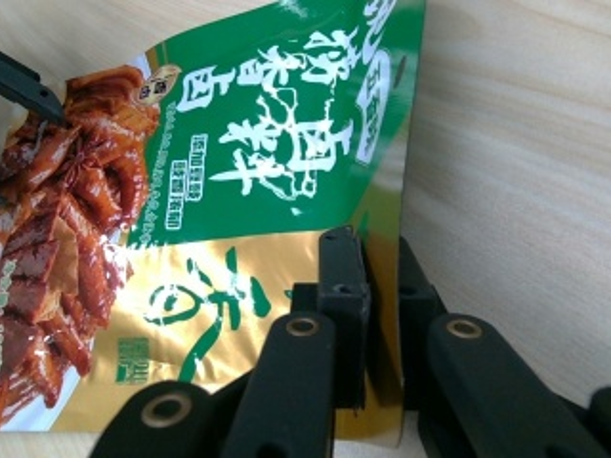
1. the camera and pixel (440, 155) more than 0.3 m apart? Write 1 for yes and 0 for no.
0
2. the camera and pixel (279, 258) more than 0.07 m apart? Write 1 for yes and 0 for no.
1
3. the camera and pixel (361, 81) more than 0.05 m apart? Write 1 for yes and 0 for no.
1
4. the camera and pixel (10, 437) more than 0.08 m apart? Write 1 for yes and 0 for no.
1
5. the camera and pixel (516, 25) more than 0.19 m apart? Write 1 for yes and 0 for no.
0
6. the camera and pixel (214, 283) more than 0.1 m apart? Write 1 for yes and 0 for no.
1
